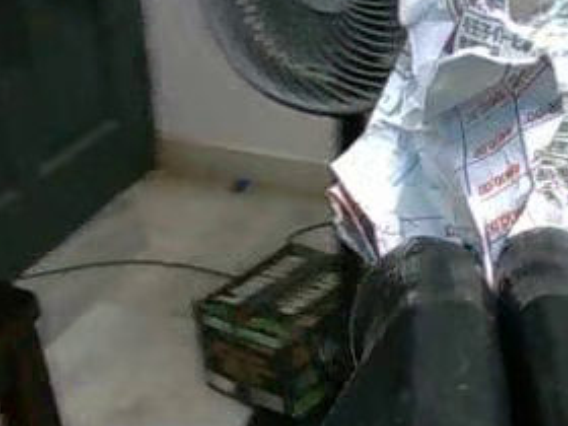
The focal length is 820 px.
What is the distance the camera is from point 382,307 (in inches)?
3.21

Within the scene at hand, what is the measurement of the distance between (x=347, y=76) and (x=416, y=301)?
701mm

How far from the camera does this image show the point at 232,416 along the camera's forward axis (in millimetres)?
1198

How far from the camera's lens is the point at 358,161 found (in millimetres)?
117

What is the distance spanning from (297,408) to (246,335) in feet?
0.41

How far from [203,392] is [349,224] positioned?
3.820ft

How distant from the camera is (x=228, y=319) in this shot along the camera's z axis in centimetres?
115.3

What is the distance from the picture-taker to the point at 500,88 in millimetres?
112

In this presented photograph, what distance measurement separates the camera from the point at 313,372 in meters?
1.15

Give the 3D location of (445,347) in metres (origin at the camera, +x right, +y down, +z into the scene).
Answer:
(0.013, 0.011, 0.067)

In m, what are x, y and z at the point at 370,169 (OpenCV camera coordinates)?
(0.012, -0.006, 0.116)

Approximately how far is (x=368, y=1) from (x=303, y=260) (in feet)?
1.95

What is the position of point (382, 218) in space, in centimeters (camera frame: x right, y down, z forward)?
(1.3, 0.1, 11.2)

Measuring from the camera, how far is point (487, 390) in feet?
0.21

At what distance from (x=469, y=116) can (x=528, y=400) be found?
56mm

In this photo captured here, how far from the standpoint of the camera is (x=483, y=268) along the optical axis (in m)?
0.10

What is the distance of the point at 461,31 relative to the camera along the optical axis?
4.40 inches
